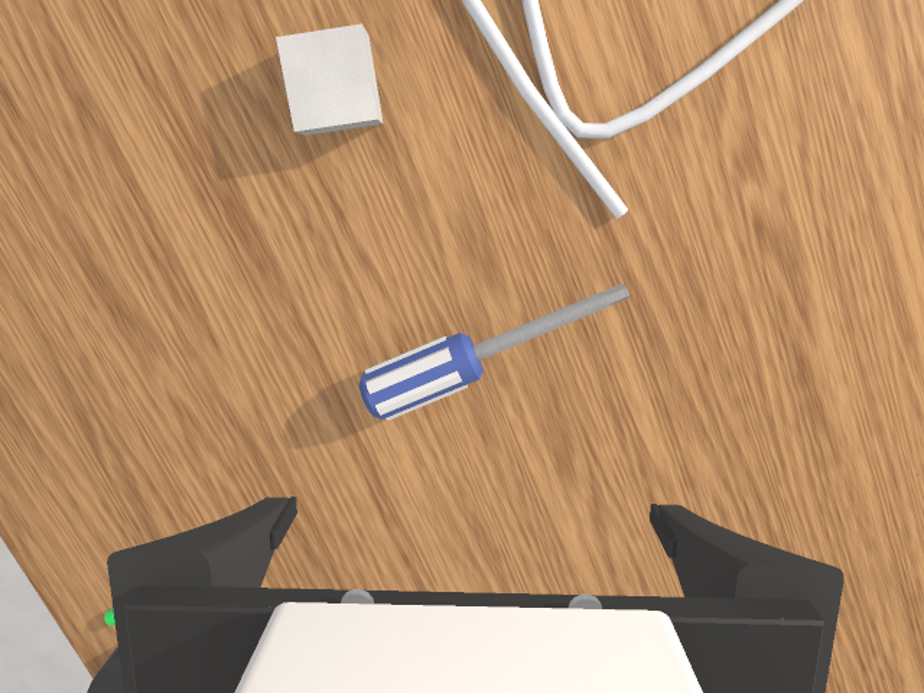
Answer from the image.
With respect to the TCP, which is closer, the block or the screwdriver?
screwdriver

how far in front of the tool tip is the spot at pixel column 812, row 394, along the approach
[mm] No need to be exact. Digits only.
180

What translation, sideways and vertical only, points the jaws at the spot at pixel column 487, row 253? [mm] No need to be exact. Digits only. Count right and up as positive.
+6, +40

Tell me the sideways offset of the spot at pixel column 812, row 394 relative to the end effector. [mm] No need to be exact. Digits only. Positive means right.
+168

How much approach distance remains between the fingertips and the spot at pixel column 378, row 506? [mm] No need to be exact. Digits only.
174

How far does the spot at pixel column 378, row 506 sit to either side of the jaws? [mm] No need to be exact. Digits only. Use signs: + is right.
-49

How far does the TCP still need to travel forward to reach the level of the spot at pixel column 487, row 253? [mm] No need to be exact. Digits only.
175

